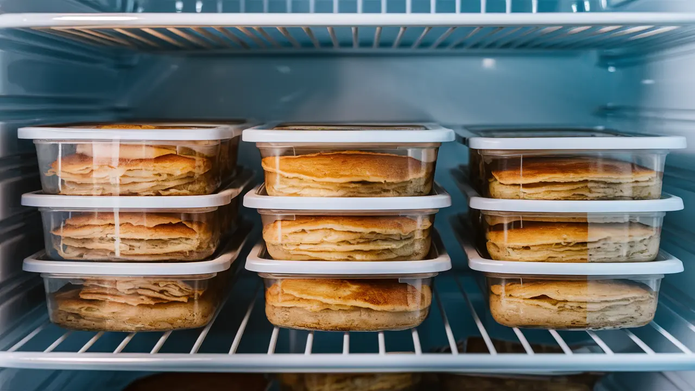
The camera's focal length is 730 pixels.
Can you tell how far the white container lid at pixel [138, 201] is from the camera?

544 millimeters.

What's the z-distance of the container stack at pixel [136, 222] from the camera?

553 millimeters.

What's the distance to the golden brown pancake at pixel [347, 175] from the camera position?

540 millimeters.

